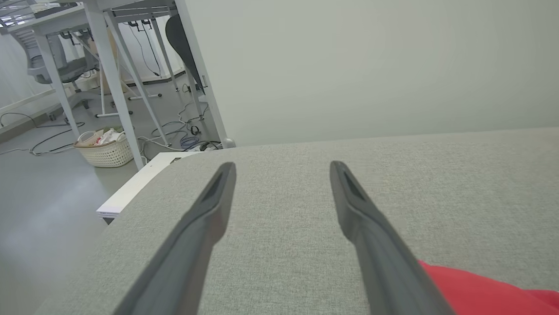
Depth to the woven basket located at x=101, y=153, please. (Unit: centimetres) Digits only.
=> 131.6
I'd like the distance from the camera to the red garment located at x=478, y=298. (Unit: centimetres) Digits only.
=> 18.1
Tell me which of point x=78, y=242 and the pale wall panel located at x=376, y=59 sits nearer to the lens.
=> pale wall panel located at x=376, y=59
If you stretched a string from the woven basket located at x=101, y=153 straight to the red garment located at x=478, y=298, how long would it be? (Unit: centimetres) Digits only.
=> 163.8
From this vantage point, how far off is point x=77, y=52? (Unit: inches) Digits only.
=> 88.8
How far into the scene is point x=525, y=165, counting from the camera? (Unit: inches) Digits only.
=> 12.3
